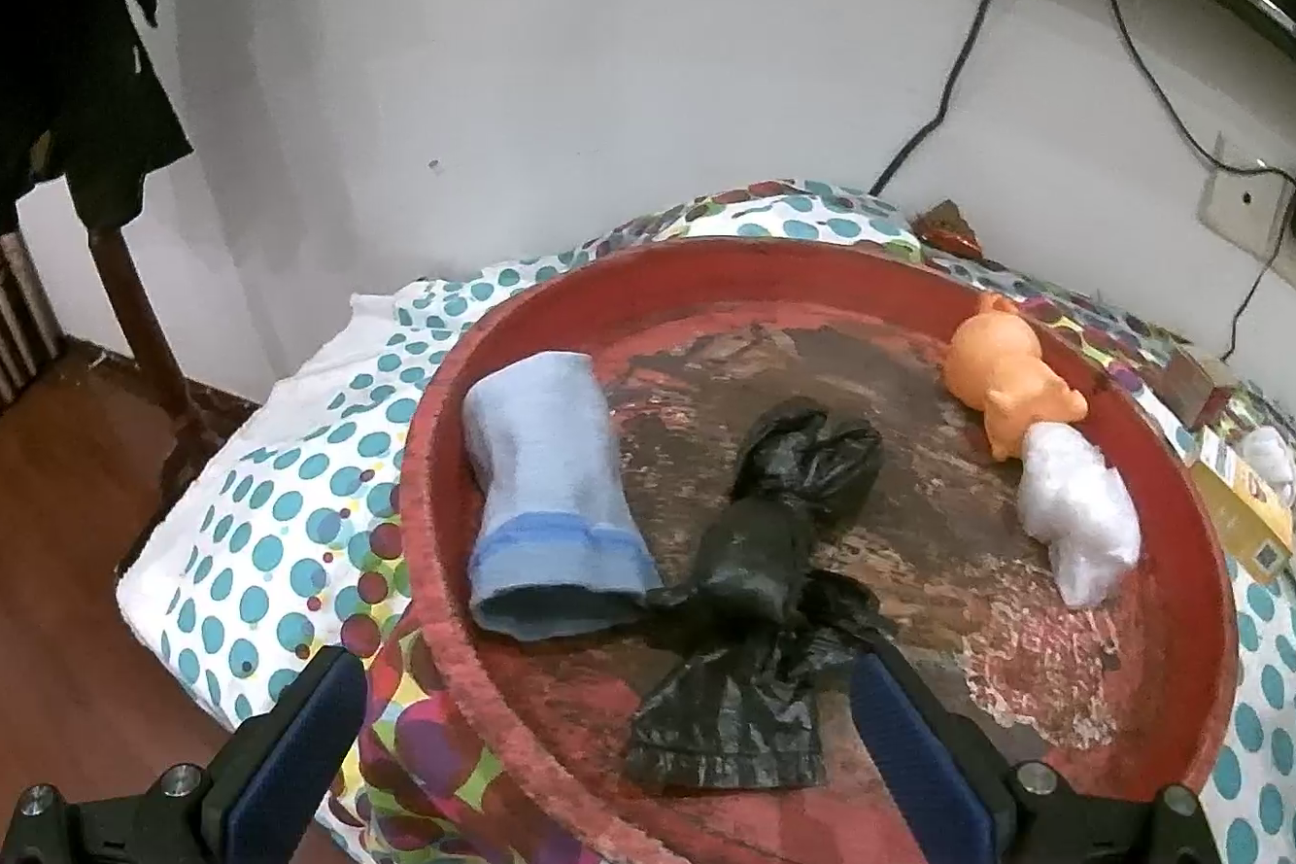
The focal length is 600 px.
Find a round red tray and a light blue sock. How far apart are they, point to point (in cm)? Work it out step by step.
Round red tray: pixel (699, 332), depth: about 29.5 cm
Light blue sock: pixel (560, 561), depth: about 15.0 cm
Offset across the image: about 11.2 cm
Depth offset = 29.5 - 15.0 = 14.5 cm
Distance = sqrt(offset across the image^2 + depth offset^2) = sqrt(11.2^2 + 14.5^2) = 18.3 cm
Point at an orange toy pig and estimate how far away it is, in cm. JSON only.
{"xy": [997, 372], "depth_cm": 21.9}
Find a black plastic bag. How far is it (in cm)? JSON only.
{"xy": [754, 622], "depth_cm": 15.0}
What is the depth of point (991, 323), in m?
0.227
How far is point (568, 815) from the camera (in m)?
0.104
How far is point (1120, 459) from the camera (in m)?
0.211
